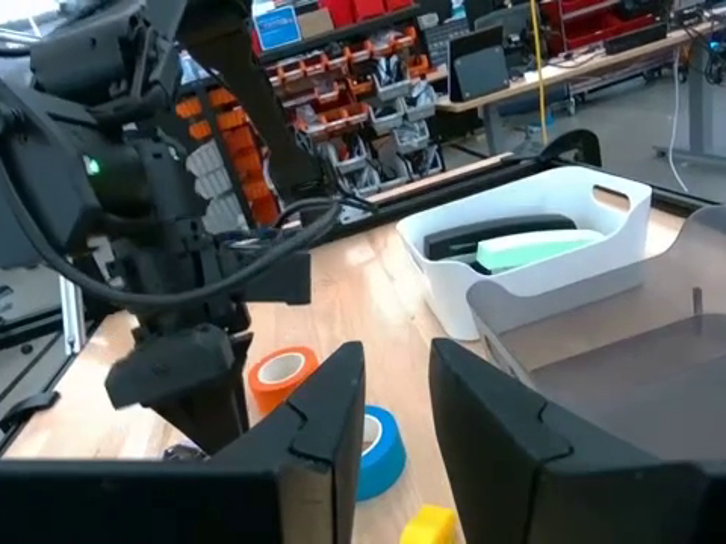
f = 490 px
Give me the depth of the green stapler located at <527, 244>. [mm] Approximately 445 millimeters.
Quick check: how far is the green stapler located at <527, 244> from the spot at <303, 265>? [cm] Just about 23.5 centimeters.
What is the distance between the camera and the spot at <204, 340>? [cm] 22.1 centimeters from the camera.
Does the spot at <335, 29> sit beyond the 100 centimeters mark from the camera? Yes
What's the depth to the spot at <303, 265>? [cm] Depth: 30.0 centimeters.
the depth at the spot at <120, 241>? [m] Depth: 0.265 meters.
